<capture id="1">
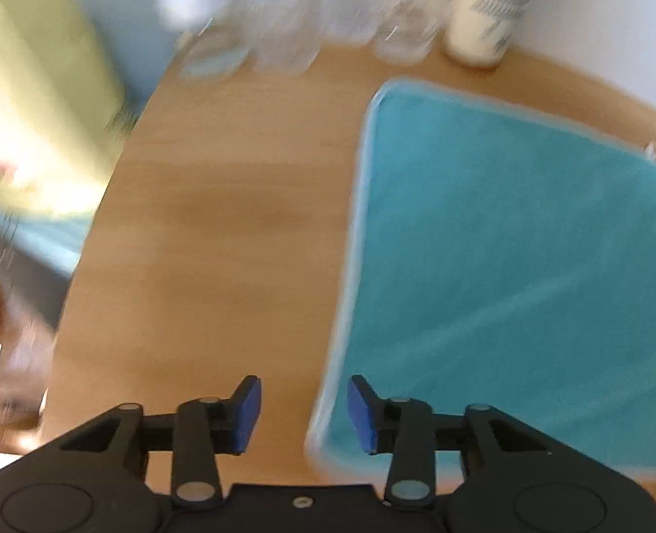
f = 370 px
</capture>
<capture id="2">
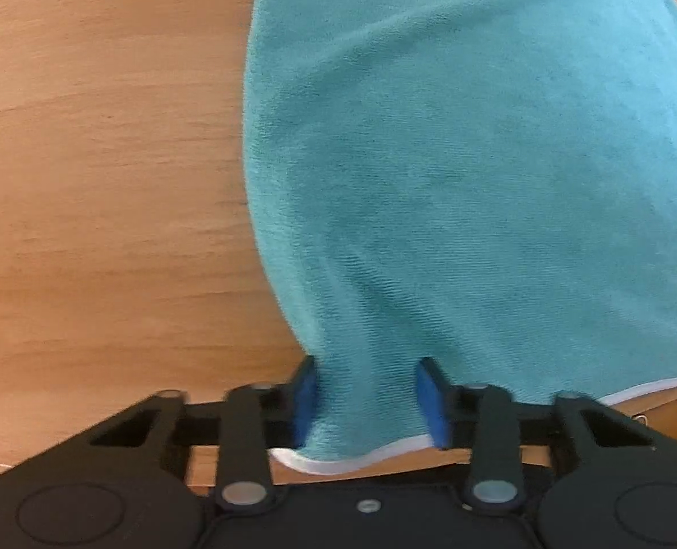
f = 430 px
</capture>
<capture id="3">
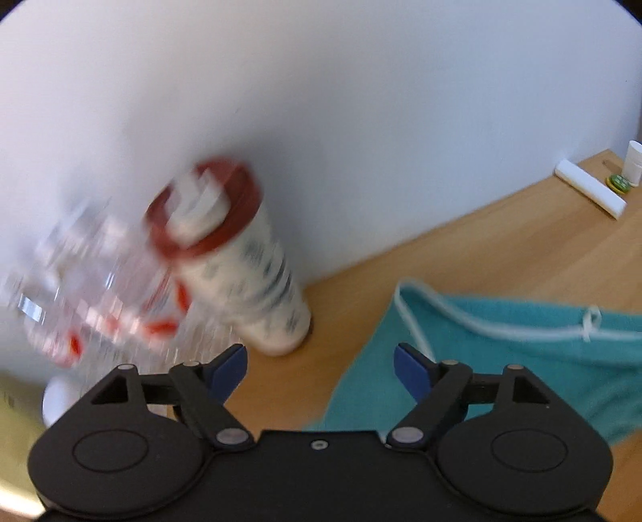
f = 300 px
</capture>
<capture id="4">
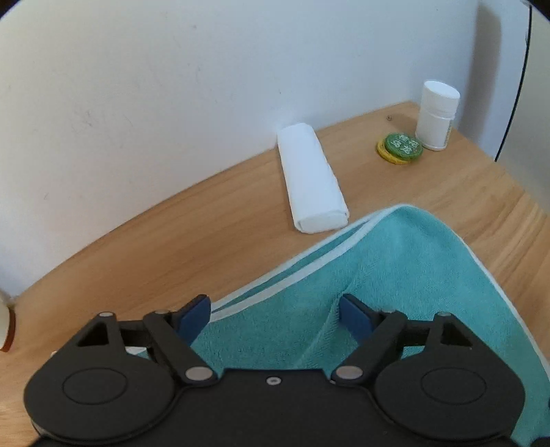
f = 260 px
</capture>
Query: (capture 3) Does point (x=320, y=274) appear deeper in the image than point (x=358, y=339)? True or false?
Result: True.
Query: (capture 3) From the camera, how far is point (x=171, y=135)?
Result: About 196 mm.
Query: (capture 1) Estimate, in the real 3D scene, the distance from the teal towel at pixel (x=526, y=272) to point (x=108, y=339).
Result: About 308 mm.
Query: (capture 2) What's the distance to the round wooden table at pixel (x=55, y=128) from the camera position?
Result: About 161 mm.
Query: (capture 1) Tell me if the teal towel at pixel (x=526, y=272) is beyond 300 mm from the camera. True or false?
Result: False.
